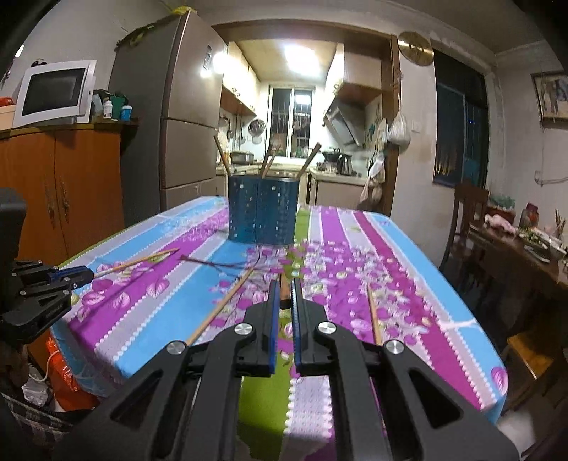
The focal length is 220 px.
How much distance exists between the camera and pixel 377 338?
0.219 meters

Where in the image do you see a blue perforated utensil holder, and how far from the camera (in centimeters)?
(262, 212), 43.6 centimeters

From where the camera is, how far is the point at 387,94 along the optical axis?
4.529ft

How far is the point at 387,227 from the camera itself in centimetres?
64.7

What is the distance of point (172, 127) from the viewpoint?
0.874 meters

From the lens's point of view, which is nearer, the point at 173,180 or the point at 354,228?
the point at 354,228

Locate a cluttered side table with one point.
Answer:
[525, 248]

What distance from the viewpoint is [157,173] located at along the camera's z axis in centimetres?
91.8

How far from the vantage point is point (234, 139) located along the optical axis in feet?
11.049

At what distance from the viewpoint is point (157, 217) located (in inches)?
23.39

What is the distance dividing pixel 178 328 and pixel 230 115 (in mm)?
3496

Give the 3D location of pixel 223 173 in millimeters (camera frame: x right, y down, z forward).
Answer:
(-554, -547, 1847)

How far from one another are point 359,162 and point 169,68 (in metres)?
2.232

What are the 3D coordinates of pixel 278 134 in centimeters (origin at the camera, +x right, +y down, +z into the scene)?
(-12.0, -174.9, 353.2)

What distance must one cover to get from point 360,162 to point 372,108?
2.304ft

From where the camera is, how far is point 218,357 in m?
0.061

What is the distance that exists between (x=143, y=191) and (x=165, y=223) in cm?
61.3

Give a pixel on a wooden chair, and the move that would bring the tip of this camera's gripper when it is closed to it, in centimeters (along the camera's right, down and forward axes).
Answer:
(465, 212), offset (159.9, -23.3, 131.3)

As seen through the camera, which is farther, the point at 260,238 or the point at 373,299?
the point at 260,238

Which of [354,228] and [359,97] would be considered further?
[359,97]
